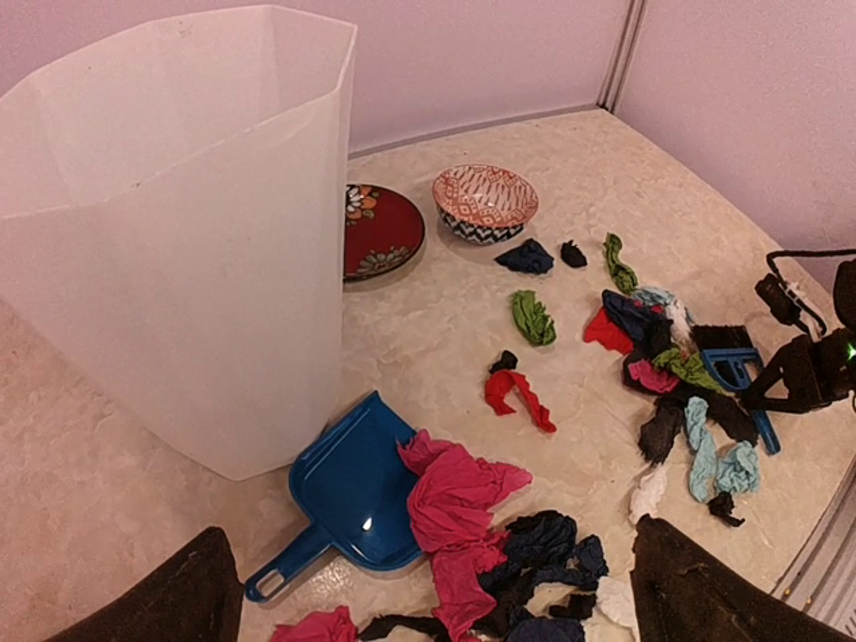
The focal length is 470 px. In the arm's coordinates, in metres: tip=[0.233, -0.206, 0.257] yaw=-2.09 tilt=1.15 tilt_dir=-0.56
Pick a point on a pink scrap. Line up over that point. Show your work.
Pink scrap: at (455, 502)
Spot straight below the gripper: (402, 622)
Offset right in the image ~ 0.037 m
Offset up in the image ~ 0.087 m
Image right, in the arm's axes = (cos(yaw), sin(yaw)) = (cos(-2.09), sin(-2.09)) = (-0.496, -0.868)
Image up, in the arm's axes = (-sin(yaw), cos(yaw)) = (0.868, -0.496)
Move = offset right * image right + offset up * image up = 0.037 * (-0.496, -0.868) + 0.087 * (0.868, -0.496) = (0.057, -0.075) m
Goal = tip + move = (0.233, -0.206) + (0.057, -0.075) = (0.290, -0.281) m
Length of the move = sqrt(0.057**2 + (-0.075)**2) = 0.094 m
Lined up to begin with (within 0.02 m)? 0.094 >= 0.02, so no
